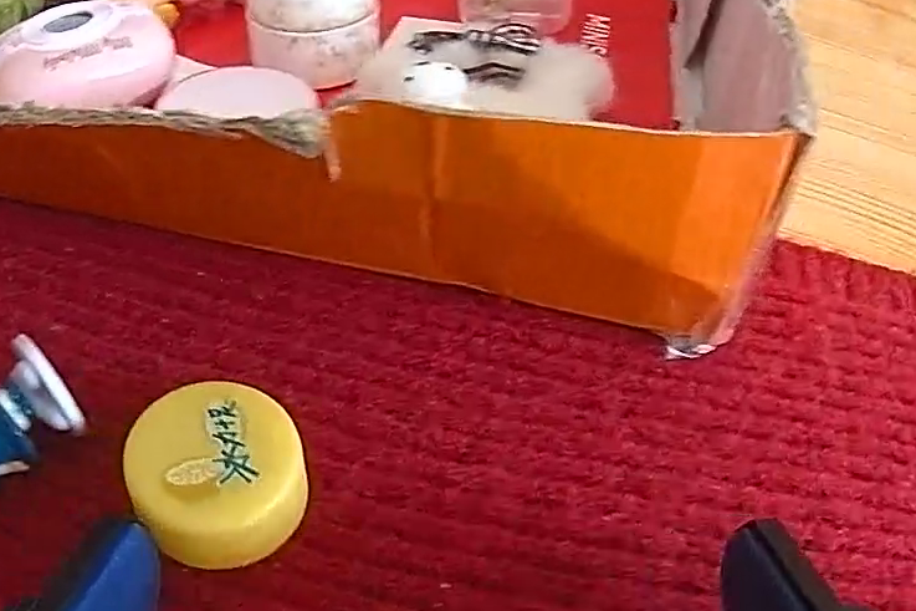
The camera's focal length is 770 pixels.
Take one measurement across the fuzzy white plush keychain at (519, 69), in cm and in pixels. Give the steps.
Physical size ≈ 5.8 cm
Opposite edges: (376, 54), (612, 80)
Apparent size = √((612 - 376)² + (80 - 54)²) = 237 px
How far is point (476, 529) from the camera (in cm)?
12.4
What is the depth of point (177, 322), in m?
0.147
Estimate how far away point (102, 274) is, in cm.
15.4
